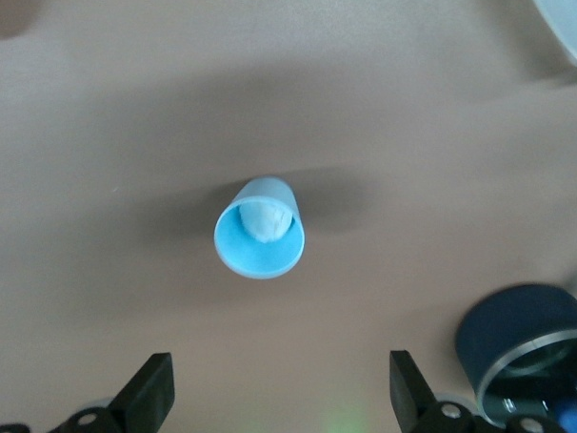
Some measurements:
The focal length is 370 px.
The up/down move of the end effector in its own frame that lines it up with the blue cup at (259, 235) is 2.1 centimeters up.
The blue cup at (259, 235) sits 22.6 centimeters from the gripper's fingertips.
